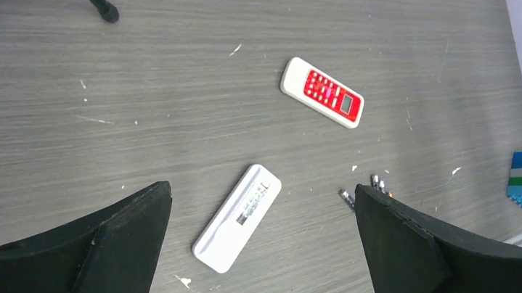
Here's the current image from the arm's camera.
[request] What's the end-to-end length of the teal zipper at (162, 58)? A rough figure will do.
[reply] I can't answer that: there isn't a teal zipper in the photo.
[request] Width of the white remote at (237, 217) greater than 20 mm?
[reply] yep
